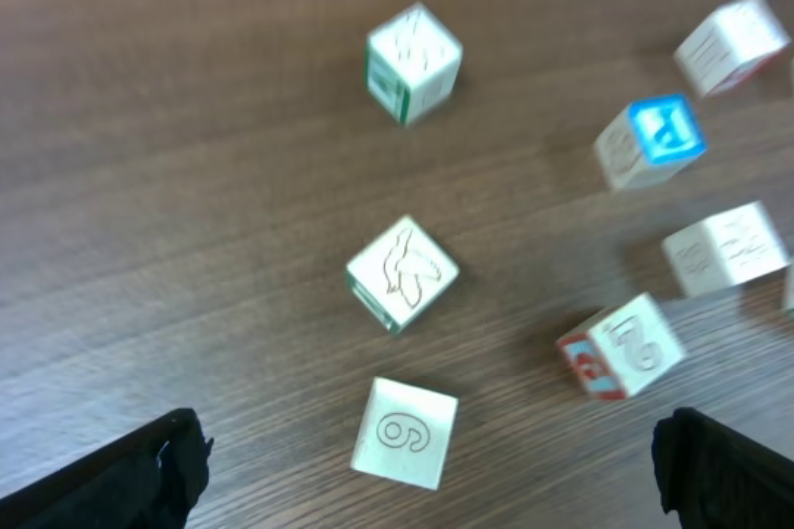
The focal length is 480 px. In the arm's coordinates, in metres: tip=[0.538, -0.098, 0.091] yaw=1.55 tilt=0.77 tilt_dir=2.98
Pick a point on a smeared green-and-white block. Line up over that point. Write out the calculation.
Smeared green-and-white block: at (402, 271)
Spot straight below the gripper: (407, 426)
Error right in the picture ≈ -0.004 m
Error up in the picture ≈ 0.053 m
Picture right, in the arm's axes = (cos(yaw), sin(yaw)) = (cos(1.55), sin(1.55)) = (0.021, 1.000)
Picture up, in the arm's axes = (-sin(yaw), cos(yaw)) = (-1.000, 0.021)
Move = error right × picture right + error up × picture up = -0.004 × (0.021, 1.000) + 0.053 × (-1.000, 0.021) = (-0.053, -0.003) m
Goal = tip + move = (0.538, -0.098) + (-0.053, -0.003) = (0.485, -0.101) m
Distance to move = √((-0.053)² + (-0.003)²) = 0.053 m
Lined up before the move (within 0.02 m)? 0.053 ≥ 0.02, so no
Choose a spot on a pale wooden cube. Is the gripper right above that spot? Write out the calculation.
Pale wooden cube: at (725, 250)
Spot straight below the gripper: (407, 426)
Error right in the picture ≈ 0.130 m
Error up in the picture ≈ 0.070 m
Picture right, in the arm's axes = (cos(yaw), sin(yaw)) = (cos(1.55), sin(1.55)) = (0.021, 1.000)
Picture up, in the arm's axes = (-sin(yaw), cos(yaw)) = (-1.000, 0.021)
Move = error right × picture right + error up × picture up = 0.130 × (0.021, 1.000) + 0.070 × (-1.000, 0.021) = (-0.067, 0.131) m
Goal = tip + move = (0.538, -0.098) + (-0.067, 0.131) = (0.471, 0.033) m
Distance to move = √((-0.067)² + 0.131²) = 0.147 m
Lined up (within 0.02 m)? 0.147 ≥ 0.02, so no
